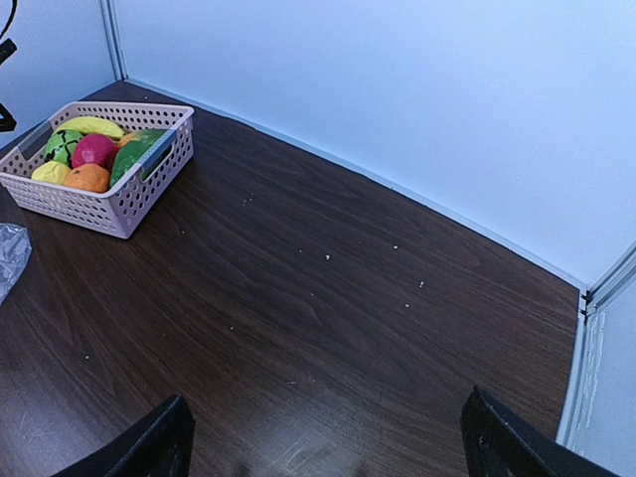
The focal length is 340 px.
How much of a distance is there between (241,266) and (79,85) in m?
0.770

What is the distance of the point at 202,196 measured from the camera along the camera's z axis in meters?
0.441

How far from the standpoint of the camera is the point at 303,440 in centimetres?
25.2

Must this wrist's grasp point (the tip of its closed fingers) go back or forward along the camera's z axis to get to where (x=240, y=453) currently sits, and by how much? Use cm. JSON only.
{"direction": "forward", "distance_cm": 14.6}

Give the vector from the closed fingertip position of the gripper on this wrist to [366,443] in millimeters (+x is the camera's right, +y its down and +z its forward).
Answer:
(36, 125, 161)

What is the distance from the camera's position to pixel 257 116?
0.588 metres

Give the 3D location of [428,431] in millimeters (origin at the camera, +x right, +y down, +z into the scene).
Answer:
(96, 177, 261)

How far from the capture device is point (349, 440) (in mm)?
254

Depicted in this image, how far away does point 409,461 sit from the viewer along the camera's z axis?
0.796ft

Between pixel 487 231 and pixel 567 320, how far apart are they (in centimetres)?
17.2

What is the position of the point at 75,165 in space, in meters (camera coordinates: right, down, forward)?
(-0.363, -0.104, 0.394)

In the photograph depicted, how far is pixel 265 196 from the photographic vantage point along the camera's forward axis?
449mm

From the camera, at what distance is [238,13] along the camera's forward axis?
18.32 inches

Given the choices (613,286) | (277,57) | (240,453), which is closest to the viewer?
(240,453)

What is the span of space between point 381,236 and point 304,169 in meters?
0.161

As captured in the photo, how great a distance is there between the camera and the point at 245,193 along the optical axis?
450 millimetres

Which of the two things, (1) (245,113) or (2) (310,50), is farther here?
(1) (245,113)

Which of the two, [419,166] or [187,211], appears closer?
[187,211]

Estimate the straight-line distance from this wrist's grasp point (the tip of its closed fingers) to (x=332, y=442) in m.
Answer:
0.202

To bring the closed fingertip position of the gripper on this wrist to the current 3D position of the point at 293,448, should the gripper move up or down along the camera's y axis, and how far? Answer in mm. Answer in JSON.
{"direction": "down", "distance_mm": 125}

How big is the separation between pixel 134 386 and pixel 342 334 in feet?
0.694

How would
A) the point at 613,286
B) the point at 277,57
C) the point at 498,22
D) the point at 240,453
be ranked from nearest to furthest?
1. the point at 240,453
2. the point at 498,22
3. the point at 613,286
4. the point at 277,57

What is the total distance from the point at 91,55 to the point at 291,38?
2.080ft

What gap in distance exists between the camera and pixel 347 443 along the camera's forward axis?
0.829 ft

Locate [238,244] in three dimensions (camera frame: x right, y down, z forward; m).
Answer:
(-0.100, 0.010, 0.390)

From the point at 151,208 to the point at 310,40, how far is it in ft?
1.076

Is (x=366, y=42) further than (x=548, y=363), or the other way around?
(x=366, y=42)
